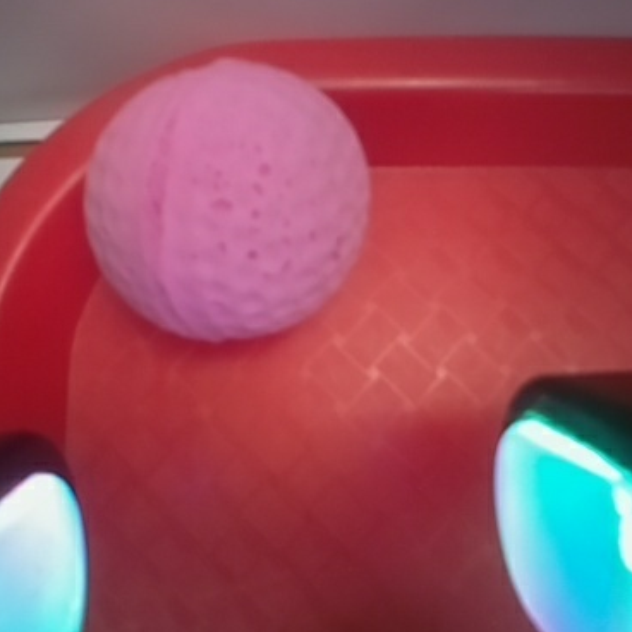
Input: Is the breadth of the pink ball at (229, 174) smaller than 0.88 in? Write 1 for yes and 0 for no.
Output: 0
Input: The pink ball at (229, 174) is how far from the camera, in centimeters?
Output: 6.6 cm from the camera.
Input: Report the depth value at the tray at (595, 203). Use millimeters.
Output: It's roughly 104 mm from the lens.
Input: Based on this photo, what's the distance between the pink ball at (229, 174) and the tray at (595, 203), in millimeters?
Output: The distance is about 74 mm.
